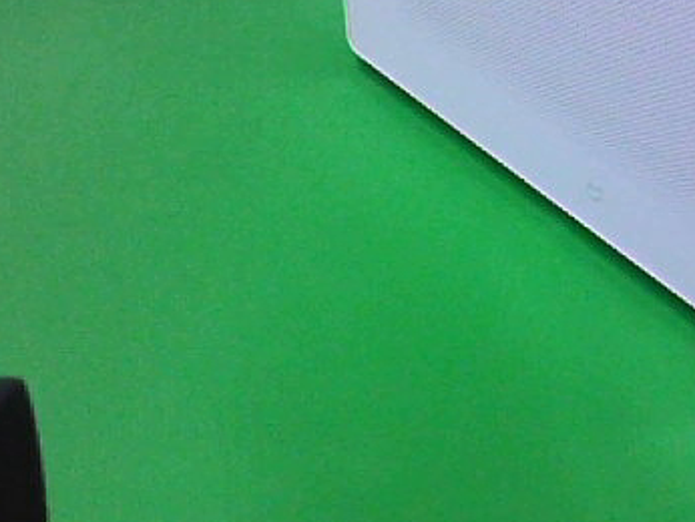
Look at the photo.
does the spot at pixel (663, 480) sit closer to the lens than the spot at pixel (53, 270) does Yep.
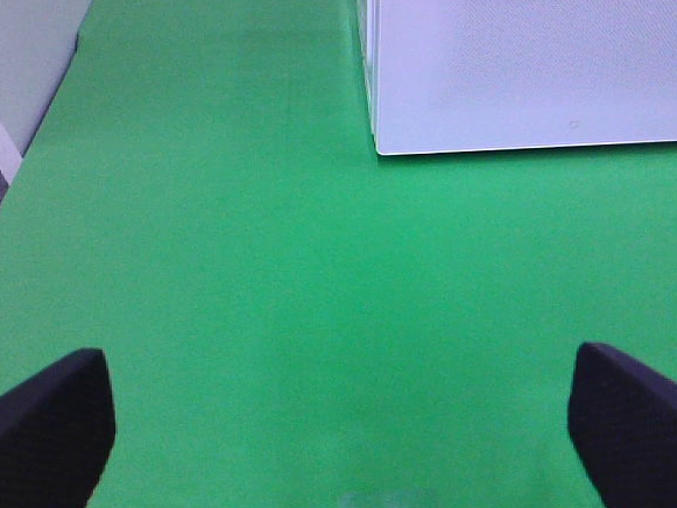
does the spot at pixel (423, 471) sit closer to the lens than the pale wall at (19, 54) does Yep.
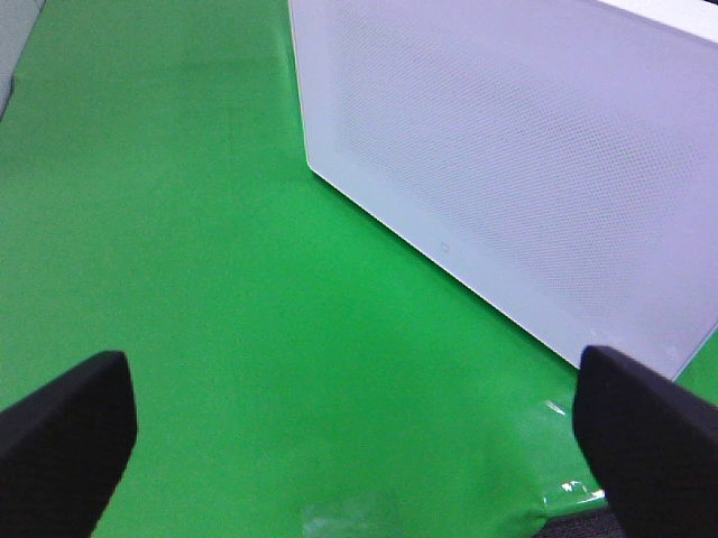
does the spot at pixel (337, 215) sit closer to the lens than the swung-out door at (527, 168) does Nope.
